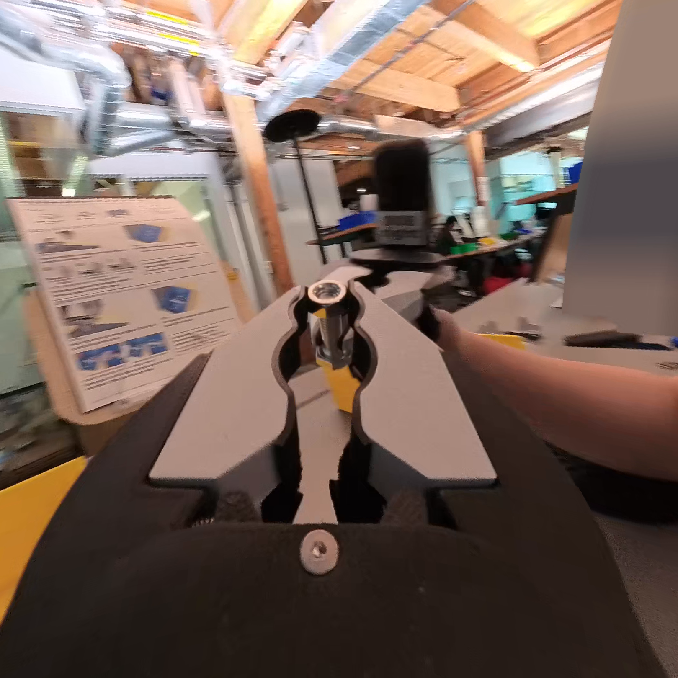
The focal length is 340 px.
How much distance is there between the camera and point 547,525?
0.06m

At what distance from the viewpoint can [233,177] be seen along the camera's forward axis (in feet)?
14.86

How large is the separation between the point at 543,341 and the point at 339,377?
0.59m

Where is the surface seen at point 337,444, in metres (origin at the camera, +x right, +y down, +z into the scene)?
(-0.004, 0.163, 0.548)

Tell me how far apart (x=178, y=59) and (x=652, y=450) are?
4.04 metres

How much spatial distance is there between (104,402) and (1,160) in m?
4.83

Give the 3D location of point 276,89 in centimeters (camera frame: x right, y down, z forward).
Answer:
(-57.8, -227.2, 288.6)

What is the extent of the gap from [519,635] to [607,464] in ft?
1.21

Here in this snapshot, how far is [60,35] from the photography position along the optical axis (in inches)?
77.36

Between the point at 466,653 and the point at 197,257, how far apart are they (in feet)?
2.30

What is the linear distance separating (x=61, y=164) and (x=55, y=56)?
4.525 feet

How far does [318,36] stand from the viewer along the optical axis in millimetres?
2595

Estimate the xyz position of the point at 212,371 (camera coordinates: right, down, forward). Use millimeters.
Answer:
(-34, 8, 89)

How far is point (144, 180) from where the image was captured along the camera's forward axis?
3684 millimetres

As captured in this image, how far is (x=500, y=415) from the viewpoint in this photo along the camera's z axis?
0.08 meters

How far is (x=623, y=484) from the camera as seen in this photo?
337 mm

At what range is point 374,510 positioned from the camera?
362mm

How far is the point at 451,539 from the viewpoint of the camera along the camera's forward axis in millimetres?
54
